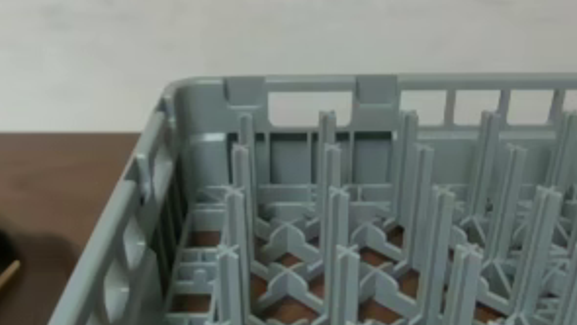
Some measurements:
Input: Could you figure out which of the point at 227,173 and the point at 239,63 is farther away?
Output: the point at 239,63
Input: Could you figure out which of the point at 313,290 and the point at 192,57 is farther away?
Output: the point at 192,57
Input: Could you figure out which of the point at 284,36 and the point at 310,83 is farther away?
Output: the point at 284,36
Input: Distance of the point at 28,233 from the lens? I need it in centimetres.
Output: 45.5 cm
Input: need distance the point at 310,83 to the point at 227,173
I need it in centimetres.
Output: 8.7 cm
